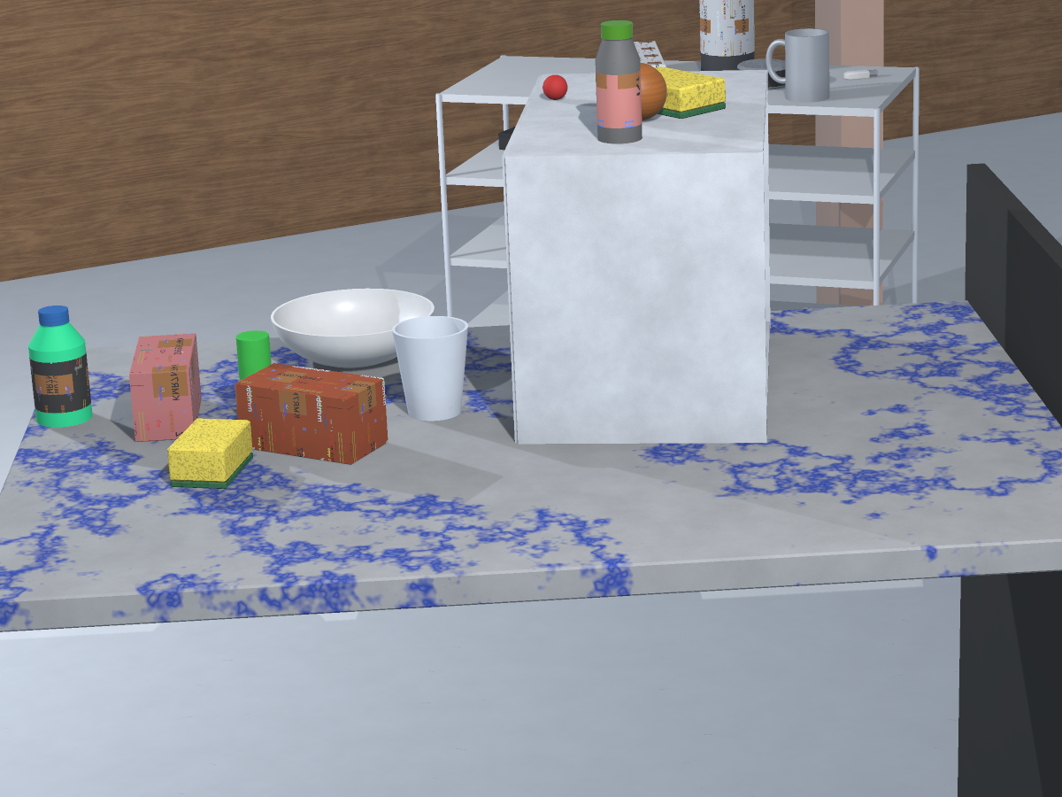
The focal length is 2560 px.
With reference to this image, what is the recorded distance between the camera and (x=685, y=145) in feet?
7.888

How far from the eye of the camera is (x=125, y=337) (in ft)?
17.480

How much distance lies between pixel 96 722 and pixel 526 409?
1.355 metres

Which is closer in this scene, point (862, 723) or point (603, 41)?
point (603, 41)

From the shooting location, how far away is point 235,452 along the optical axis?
2.420 metres

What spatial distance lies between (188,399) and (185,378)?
0.022 m

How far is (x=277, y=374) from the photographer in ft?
8.211

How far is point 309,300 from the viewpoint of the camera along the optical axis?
2.812 m

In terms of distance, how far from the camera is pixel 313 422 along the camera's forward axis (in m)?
2.450

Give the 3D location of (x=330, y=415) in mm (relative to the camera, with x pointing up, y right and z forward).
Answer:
(-16, -191, 2438)

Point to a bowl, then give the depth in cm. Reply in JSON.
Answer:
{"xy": [347, 319], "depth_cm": 282.4}

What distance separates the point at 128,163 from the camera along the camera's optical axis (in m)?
5.827

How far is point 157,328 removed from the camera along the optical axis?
5378mm

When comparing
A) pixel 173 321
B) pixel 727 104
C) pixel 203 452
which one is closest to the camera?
pixel 203 452

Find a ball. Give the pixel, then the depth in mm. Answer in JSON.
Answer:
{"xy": [555, 87], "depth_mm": 2602}

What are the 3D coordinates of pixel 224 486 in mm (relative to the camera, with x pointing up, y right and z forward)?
(-82, -287, 2395)

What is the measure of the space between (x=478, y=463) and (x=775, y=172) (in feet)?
5.908

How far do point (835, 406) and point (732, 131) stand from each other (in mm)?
302

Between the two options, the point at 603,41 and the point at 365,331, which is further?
the point at 365,331
